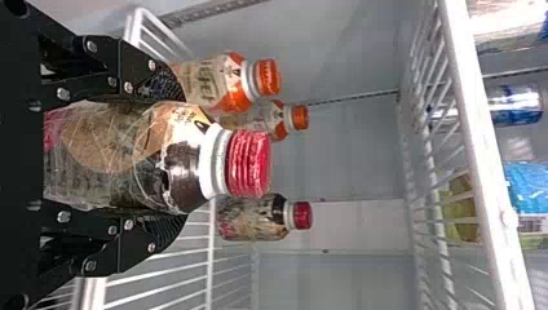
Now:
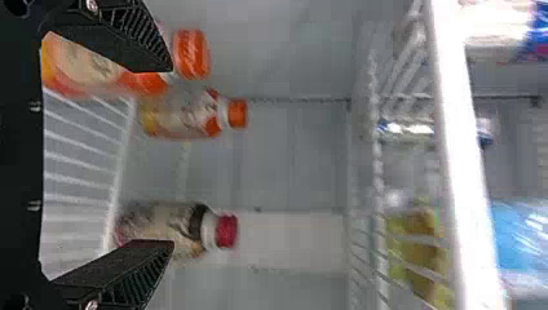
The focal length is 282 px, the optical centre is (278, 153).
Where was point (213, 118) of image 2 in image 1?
[281, 124]
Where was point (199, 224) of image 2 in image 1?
[280, 210]
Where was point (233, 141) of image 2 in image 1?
[295, 142]
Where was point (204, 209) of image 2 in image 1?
[283, 198]
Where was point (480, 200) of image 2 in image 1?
[493, 156]
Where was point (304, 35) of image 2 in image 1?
[350, 44]
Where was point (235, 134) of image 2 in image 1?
[297, 136]
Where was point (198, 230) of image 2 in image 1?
[280, 215]
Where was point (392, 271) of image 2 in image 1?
[448, 232]
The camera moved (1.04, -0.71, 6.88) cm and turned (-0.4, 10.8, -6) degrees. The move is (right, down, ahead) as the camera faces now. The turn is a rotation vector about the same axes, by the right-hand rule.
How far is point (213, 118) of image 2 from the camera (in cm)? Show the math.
In image 1: (281, 124)
Lens distortion: small
Corrected for the turn = (281, 124) rotated by (0.4, -10.8, 6) degrees = (231, 119)
Disparity in x = 231 − 213 = 18 px
Pixels from centre = 231 − 278 = -47 px
Depth = (focal length × move right − pixels from centre × move ahead) ÷ disparity = (282 × 1.04 − (-47) × 6.88) ÷ 18 = (293.28 − (-323.36)) ÷ 18 = 616.64 ÷ 18 = 34.3 cm
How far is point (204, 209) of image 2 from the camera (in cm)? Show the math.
In image 1: (283, 198)
Lens distortion: small
Corrected for the turn = (283, 198) rotated by (0.4, -10.8, 6) degrees = (225, 194)
Disparity in x = 225 − 204 = 21 px
Pixels from centre = 225 − 278 = -53 px
Depth = (focal length × move right − pixels from centre × move ahead) ÷ disparity = (282 × 1.04 − (-53) × 6.88) ÷ 21 = (293.28 − (-364.64)) ÷ 21 = 657.92 ÷ 21 = 31.3 cm
